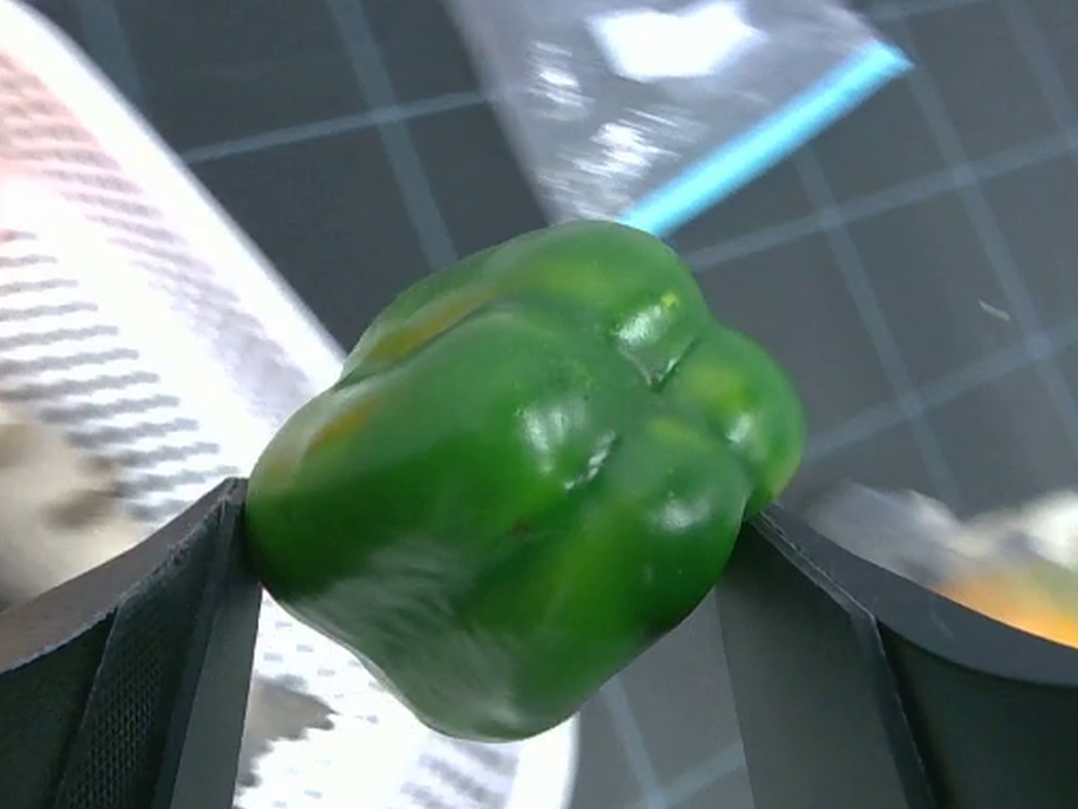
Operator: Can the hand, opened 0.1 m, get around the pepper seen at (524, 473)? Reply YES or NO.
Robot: YES
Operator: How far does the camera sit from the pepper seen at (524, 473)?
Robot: about 96 mm
